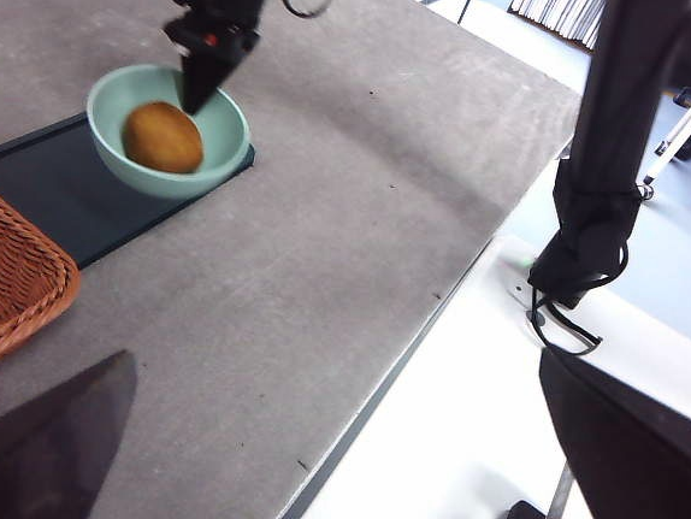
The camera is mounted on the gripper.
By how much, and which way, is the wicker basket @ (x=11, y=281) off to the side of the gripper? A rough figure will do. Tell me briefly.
Looks like 25 cm to the left.

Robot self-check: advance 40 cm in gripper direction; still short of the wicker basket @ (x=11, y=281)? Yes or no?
no

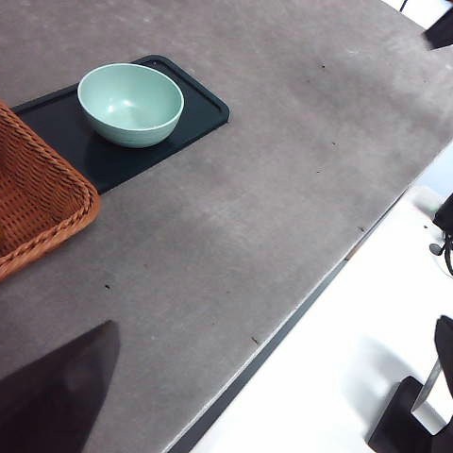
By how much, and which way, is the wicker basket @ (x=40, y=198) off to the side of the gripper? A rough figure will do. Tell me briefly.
Looks like 25 cm to the left.

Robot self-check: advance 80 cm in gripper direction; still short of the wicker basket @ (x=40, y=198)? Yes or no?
no

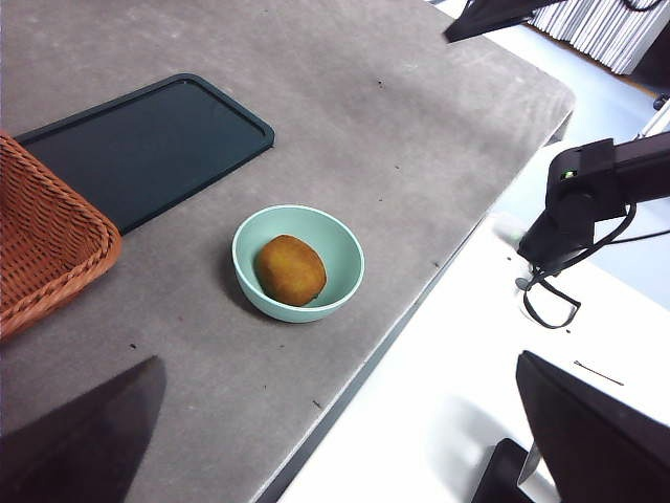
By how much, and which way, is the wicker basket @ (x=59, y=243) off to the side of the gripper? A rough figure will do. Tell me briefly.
Looks like 24 cm to the left.

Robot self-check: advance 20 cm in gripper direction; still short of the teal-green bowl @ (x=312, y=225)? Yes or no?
yes

